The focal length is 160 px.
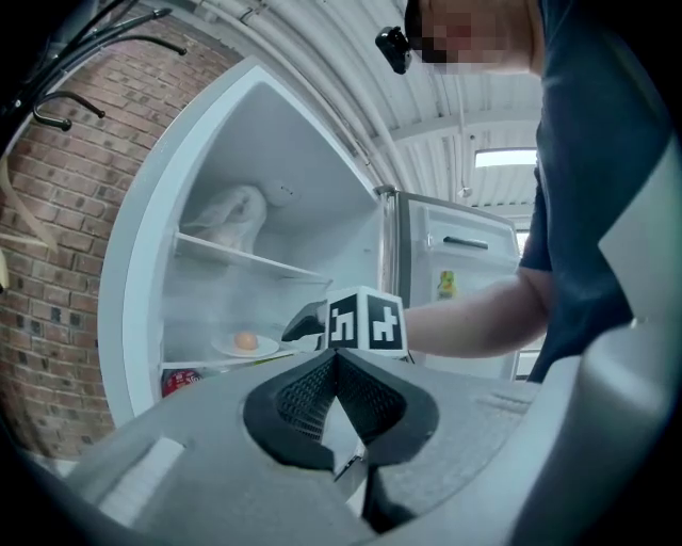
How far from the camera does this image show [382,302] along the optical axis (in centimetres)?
16.3

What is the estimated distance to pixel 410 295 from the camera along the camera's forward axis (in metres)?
0.373

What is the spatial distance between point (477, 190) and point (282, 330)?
327.3cm

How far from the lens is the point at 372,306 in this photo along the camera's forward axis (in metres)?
0.154

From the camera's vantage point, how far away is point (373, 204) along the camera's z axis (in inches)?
17.71

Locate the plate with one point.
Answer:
(229, 348)

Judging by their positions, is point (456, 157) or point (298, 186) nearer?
point (298, 186)

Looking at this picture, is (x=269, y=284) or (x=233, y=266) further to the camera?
(x=269, y=284)

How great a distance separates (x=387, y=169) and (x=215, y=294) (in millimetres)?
1926

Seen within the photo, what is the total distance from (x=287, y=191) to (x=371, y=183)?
23.5cm

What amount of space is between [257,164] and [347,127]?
4.570 feet

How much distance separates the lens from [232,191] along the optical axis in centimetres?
32.1

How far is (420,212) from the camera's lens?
407mm

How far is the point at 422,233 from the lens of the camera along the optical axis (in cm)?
39.2

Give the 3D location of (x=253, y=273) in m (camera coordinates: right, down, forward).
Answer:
(-0.336, 0.008, 0.569)

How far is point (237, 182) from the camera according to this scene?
0.341 meters

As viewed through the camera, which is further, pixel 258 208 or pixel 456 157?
pixel 456 157

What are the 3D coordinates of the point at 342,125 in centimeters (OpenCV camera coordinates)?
(1.2, -124.5, 108.9)
